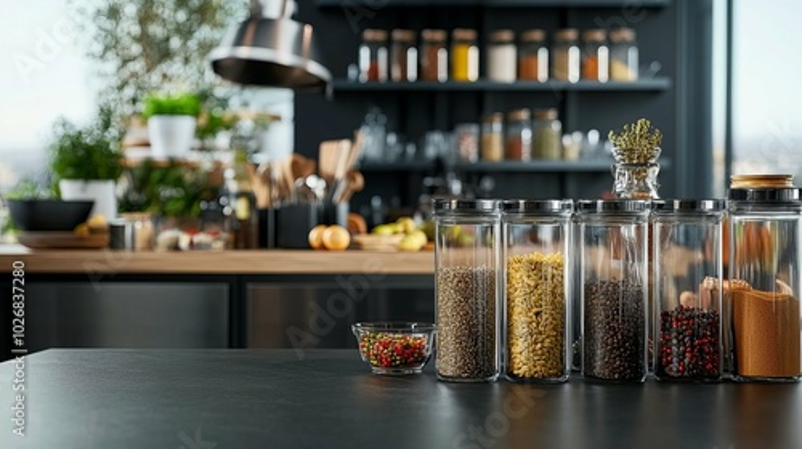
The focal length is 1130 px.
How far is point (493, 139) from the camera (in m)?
5.770
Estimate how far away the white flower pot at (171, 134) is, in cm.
533.6
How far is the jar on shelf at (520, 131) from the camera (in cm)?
578.1
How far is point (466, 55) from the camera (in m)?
5.824
